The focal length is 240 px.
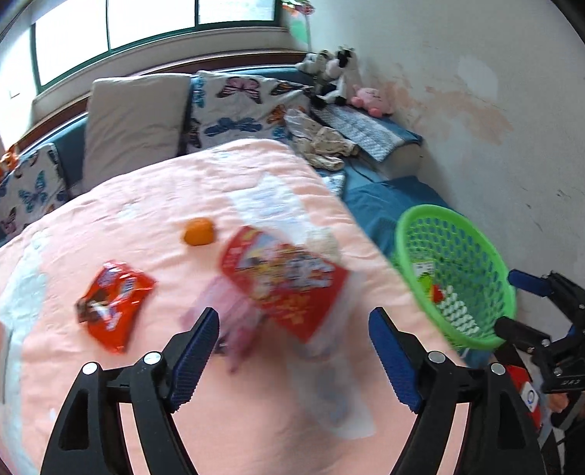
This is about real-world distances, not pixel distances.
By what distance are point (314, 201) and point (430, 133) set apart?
87.2cm

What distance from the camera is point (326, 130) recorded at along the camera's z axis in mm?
1008

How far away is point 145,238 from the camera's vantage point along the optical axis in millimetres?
300

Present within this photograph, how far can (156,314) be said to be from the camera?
0.750 feet

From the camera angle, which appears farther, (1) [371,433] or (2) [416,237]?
(2) [416,237]

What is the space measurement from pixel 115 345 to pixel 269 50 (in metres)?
1.77

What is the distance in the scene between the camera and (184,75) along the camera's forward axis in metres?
0.81

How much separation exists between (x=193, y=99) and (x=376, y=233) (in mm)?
972

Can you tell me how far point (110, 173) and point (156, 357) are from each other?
3.528 ft

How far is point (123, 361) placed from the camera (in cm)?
18.5

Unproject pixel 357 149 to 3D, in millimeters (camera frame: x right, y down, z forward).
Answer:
(298, -406, 1015)

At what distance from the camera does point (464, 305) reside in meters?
0.39

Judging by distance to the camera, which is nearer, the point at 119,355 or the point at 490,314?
the point at 119,355

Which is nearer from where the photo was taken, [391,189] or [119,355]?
[119,355]

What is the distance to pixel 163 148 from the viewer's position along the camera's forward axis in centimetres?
87.1

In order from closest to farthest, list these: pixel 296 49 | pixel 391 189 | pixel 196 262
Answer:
pixel 196 262
pixel 391 189
pixel 296 49

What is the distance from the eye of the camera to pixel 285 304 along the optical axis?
7.07 inches

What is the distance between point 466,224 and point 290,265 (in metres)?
0.39

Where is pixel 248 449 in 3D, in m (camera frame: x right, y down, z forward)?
(-0.040, 0.191, 0.148)

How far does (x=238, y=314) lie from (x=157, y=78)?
1.08 m

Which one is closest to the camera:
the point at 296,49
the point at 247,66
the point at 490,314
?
the point at 490,314

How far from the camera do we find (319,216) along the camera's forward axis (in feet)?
1.14

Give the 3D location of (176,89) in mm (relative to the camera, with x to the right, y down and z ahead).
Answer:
(-511, -664, 818)
